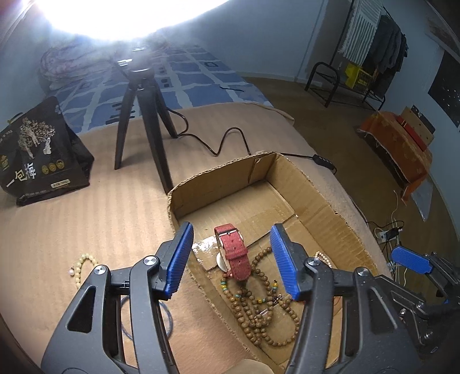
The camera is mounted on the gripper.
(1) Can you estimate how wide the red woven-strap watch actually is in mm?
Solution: 21mm
